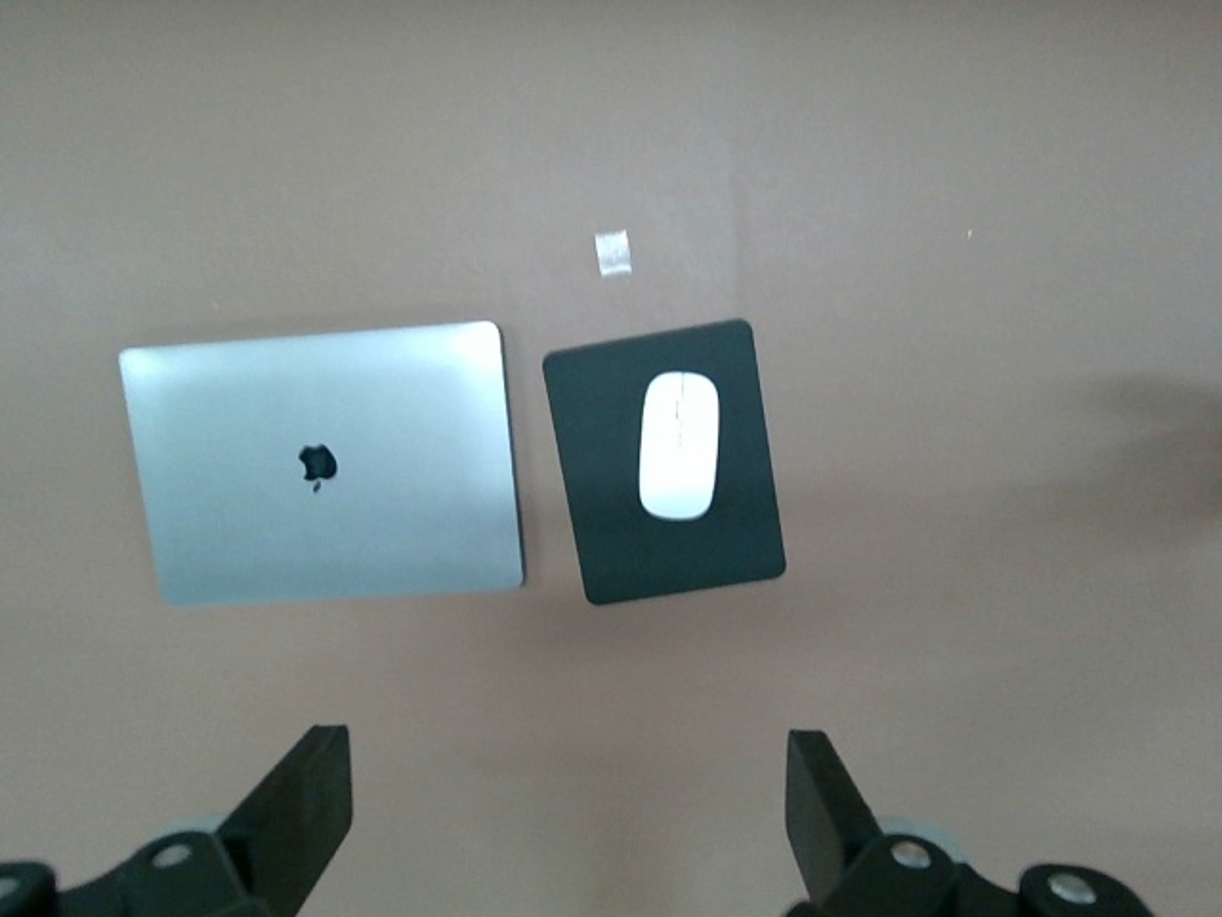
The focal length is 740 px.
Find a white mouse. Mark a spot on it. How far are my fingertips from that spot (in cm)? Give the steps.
Where the fingertips would meet: at (570, 746), depth: about 16.4 cm
White mouse: at (680, 415), depth: about 57.1 cm
Forward = object depth - fingertip depth = 57.1 - 16.4 = 40.7 cm
Right of the fingertips: about 5.9 cm
Down from the fingertips: about -10.2 cm
Distance = sqrt(forward^2 + right^2 + down^2) = sqrt(40.7^2 + 5.9^2 + (-10.2)^2) = 42.4 cm
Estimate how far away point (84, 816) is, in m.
0.657
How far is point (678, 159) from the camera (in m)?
0.543
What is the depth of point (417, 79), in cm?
54.2
